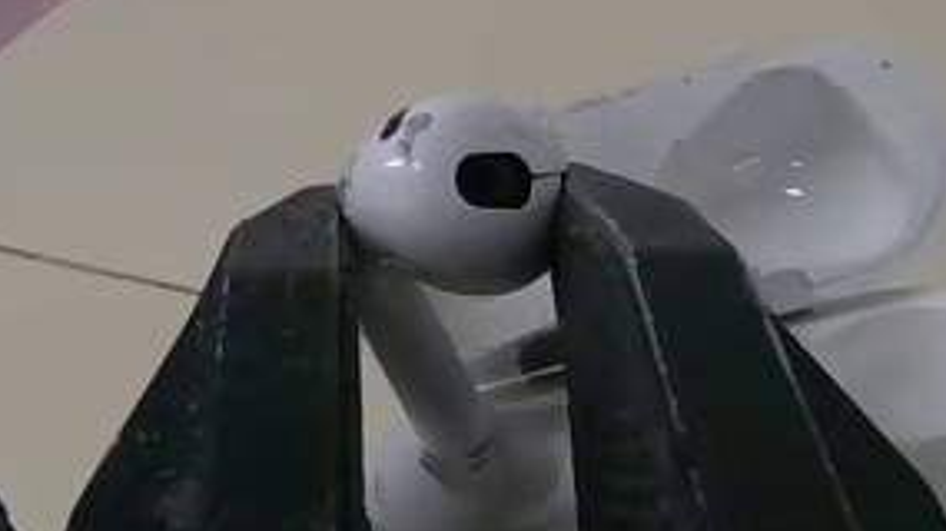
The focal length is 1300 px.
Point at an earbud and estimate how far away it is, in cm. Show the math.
Position in the image: (449, 187)
Edges: (346, 172), (552, 209)
Size in pixels = sqrt((552 - 346)**2 + (209 - 172)**2) = 209 px
Physical size ~ 1.5 cm
Distance from the camera = focal length * physical size / size in pixels = 1300 * 1.5 / 209 = 9.3 cm
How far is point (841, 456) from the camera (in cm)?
6.6
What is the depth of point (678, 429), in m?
0.067
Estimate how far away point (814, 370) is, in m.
0.071
